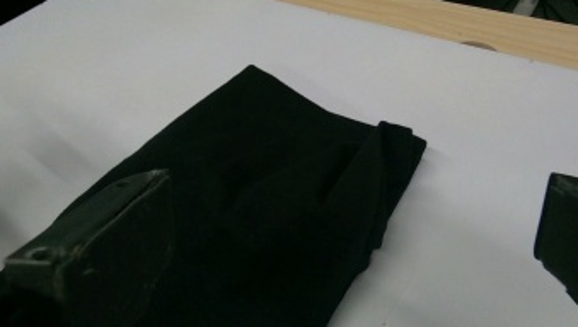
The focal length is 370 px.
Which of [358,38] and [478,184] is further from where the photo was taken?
[358,38]

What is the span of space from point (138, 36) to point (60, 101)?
0.111 meters

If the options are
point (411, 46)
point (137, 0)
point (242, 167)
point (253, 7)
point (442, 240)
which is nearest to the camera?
point (442, 240)

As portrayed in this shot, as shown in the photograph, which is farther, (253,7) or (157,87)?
(253,7)

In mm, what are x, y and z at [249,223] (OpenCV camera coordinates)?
(-24, 38, 238)

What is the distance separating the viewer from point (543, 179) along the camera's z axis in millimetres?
219

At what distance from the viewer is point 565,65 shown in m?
0.303

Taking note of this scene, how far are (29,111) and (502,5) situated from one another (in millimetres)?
1634

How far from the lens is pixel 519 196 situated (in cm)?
21.6

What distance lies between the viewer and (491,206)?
216 millimetres

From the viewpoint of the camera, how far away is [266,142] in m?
0.282

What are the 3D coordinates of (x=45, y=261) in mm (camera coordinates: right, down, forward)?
(-34, 14, 55)

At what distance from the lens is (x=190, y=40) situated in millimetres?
403

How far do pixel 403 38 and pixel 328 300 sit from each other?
0.808 feet

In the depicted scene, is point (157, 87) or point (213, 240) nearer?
point (213, 240)

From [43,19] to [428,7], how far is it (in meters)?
0.493

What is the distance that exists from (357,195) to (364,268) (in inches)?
1.70

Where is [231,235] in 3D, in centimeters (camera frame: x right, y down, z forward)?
(-3.6, 4.6, 23.8)

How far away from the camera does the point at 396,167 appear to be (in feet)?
0.749

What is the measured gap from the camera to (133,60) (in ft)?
1.311

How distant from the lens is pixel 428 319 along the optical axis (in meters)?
0.187

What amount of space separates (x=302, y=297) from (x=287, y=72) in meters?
0.203

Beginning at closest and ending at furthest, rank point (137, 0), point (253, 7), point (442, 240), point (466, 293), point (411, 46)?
point (466, 293) < point (442, 240) < point (411, 46) < point (253, 7) < point (137, 0)
